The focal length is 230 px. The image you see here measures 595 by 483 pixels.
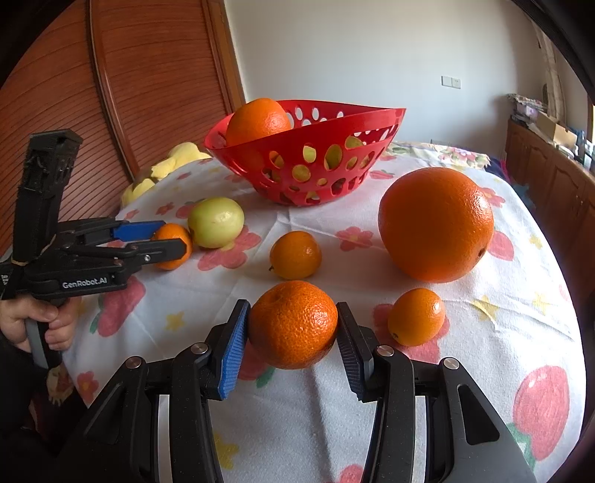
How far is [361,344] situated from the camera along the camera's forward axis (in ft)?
0.260

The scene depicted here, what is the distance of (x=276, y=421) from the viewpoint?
0.321 feet

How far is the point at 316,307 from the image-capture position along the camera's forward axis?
9.6 cm

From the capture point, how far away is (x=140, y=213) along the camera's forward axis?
0.333m

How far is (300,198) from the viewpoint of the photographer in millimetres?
230

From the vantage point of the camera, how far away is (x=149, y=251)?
0.154 metres

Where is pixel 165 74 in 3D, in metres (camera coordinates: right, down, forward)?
(-0.569, -0.773, 0.696)

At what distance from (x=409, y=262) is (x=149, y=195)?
0.454 m

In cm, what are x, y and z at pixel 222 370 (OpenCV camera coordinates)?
(-2.4, 4.3, 6.9)

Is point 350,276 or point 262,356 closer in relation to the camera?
point 262,356

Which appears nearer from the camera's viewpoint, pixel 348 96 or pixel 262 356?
pixel 262 356

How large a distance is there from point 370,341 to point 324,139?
0.135 m

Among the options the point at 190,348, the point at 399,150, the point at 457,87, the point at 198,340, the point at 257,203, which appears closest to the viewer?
the point at 190,348

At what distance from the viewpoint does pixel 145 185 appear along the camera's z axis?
0.575 meters

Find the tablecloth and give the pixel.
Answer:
(501,334)

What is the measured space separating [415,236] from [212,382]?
0.417 feet

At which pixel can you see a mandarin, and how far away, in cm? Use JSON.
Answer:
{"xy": [293, 323], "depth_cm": 9.1}

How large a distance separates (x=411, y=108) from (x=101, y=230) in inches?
82.55

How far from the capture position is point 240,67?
1702mm
